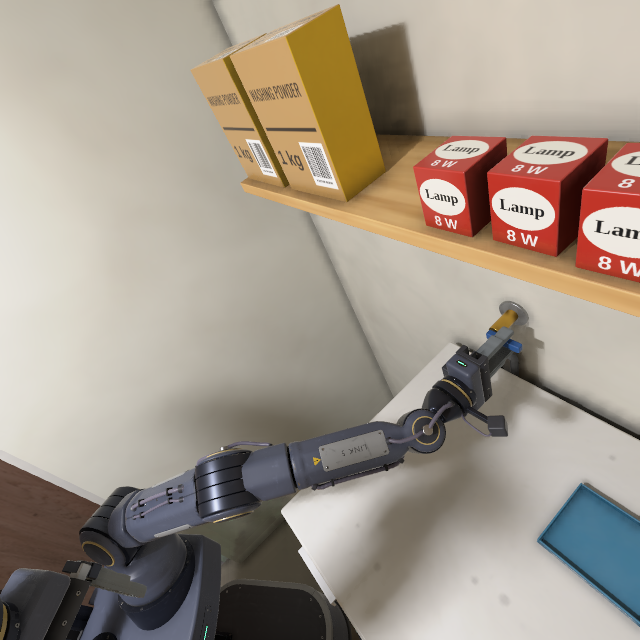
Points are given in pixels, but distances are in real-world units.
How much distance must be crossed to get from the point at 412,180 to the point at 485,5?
18.6cm

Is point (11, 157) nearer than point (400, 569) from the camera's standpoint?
No

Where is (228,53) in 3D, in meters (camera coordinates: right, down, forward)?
(-0.133, -0.387, 0.536)

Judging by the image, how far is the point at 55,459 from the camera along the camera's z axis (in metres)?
0.95

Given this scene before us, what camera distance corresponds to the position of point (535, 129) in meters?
0.44

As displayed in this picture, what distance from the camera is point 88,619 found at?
2.656 ft

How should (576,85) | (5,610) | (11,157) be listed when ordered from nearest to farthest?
(5,610) → (576,85) → (11,157)

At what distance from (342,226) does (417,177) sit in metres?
0.64

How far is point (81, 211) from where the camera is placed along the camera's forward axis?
779 millimetres

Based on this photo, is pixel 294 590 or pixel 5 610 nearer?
pixel 5 610

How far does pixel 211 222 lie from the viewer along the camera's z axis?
3.097ft

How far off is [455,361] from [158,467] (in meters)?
0.98

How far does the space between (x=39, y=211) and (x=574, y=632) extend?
1.14 m

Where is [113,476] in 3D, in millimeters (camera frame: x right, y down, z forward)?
(-597, 453, 1067)

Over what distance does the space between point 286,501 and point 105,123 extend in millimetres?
1481

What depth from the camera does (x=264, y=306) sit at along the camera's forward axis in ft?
3.73

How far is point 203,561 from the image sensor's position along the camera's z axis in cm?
79.6

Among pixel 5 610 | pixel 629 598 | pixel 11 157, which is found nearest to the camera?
pixel 5 610

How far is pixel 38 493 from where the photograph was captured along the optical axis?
108.8 cm

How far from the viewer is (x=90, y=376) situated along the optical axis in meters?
0.92

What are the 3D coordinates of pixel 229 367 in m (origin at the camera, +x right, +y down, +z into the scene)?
(-0.282, 0.148, 1.150)

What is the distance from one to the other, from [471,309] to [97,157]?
2.760 feet

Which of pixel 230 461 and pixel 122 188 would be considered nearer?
pixel 230 461
